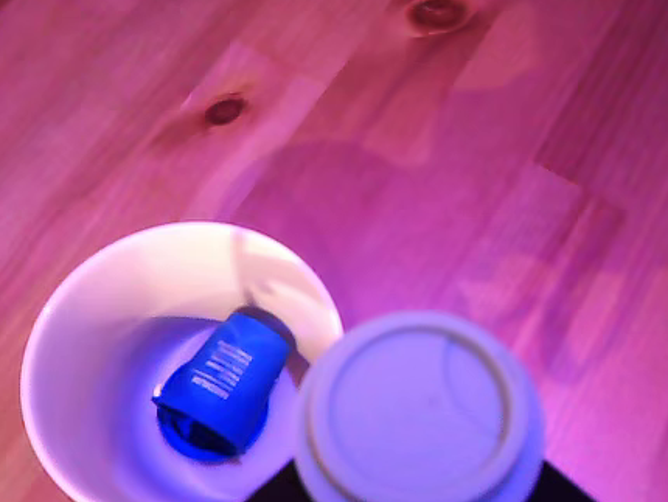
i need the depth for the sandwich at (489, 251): I can't tell, because I don't see any sandwich.
So how far is the surface at (216, 244) from the surface at (354, 274)? The 3D distance between the surface at (216, 244) and the surface at (354, 274) comes to 3.3in.
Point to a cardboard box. No cardboard box in view, so I can't say.
I want to know how far the surface at (432, 372) is from the camera. Along the camera's viewing axis, the surface at (432, 372) is 3.6in out.
Locate the cup and estimate the distance from the camera (inches). (84, 316), 7.8in
